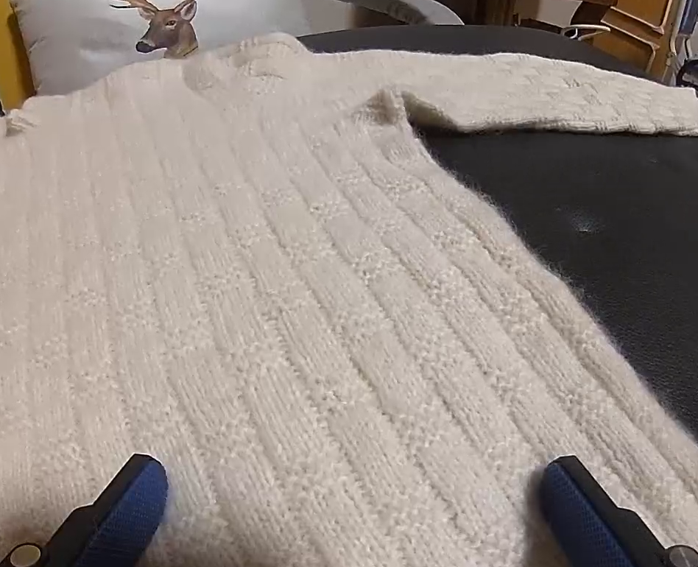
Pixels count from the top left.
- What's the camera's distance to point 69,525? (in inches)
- roughly 2.8 inches
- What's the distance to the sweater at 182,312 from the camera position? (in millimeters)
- roughly 138 millimeters
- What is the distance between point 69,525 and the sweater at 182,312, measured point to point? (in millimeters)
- roughly 78 millimeters
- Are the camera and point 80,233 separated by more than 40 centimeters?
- nope
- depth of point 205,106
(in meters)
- roughly 0.246 meters
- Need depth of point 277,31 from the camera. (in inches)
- roughly 27.9 inches
